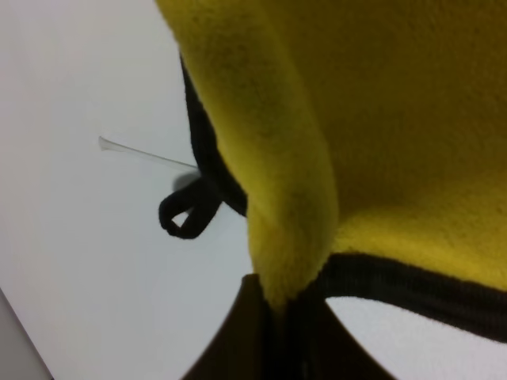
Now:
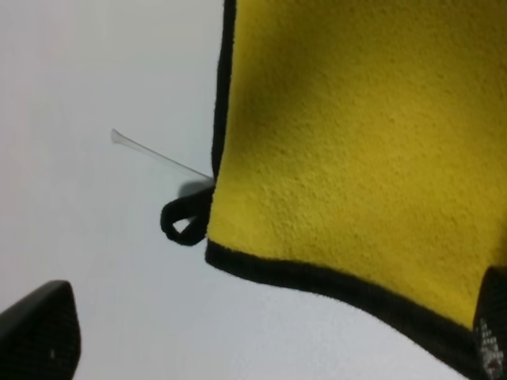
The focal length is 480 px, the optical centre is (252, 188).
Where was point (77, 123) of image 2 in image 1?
[66, 136]
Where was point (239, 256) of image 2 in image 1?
moved
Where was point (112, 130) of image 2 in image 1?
[100, 137]
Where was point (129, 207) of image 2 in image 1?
[131, 210]
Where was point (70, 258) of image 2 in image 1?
[89, 269]
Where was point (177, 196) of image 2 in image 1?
[173, 190]
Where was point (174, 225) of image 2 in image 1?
[173, 220]
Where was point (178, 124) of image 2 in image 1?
[159, 120]
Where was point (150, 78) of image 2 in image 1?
[122, 79]
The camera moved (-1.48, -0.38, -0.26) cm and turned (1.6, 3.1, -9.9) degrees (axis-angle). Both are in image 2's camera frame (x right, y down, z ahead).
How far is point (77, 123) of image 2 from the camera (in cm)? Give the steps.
In image 1: (66, 136)
Lens distortion: small
With the camera's turn undone = (66, 136) rotated by (-1.6, -3.1, 9.9) degrees = (47, 114)
Disparity in x = 47 - 77 = -30 px
Pixels from centre = 47 - 252 = -205 px
Depth = (focal length · move right - pixels from centre · move ahead) / disparity = (480 · (-1.48) - (-205) · (-0.26)) / (-30) = (-710.4 - 53.3) / (-30) = -763.7 / (-30) = 25.5 cm
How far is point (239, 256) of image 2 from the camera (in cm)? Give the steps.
In image 1: it moved, so can't triangulate
Estimated depth ≈ 18.2 cm
